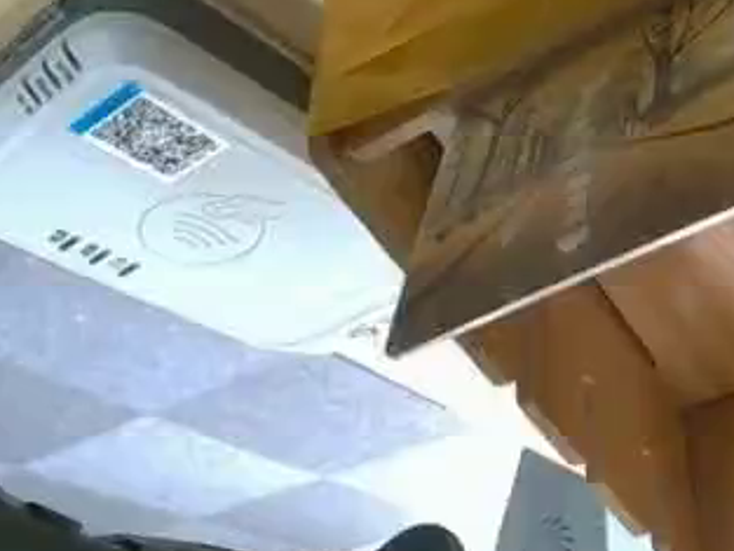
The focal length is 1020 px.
(1) What's the depth to the white sensor seen at (172, 186), in millimetres?
Solution: 250 millimetres.
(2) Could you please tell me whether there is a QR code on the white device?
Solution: Yes, there is.
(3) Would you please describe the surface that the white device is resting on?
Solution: It is resting on a pale surface with a checkered pattern.
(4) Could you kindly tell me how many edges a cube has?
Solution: A cube has twelve edges.
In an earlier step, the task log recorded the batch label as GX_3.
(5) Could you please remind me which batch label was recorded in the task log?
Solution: The recorded batch label was GX_3.
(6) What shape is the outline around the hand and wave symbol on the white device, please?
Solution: The outline around the symbol is round, like a circle.
